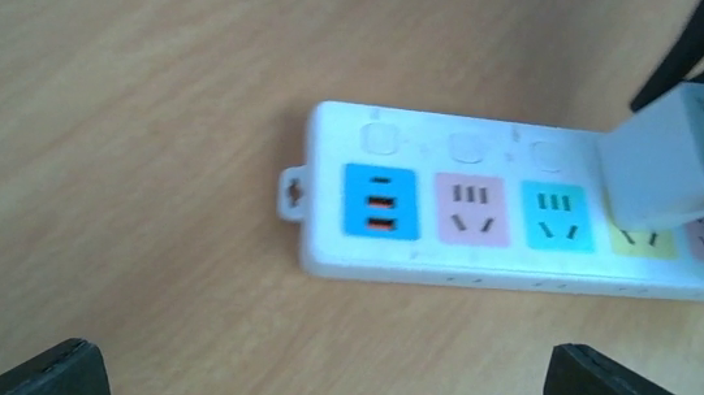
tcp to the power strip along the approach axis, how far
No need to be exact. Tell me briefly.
Still 5 inches.
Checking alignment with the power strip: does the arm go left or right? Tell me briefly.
That's right.
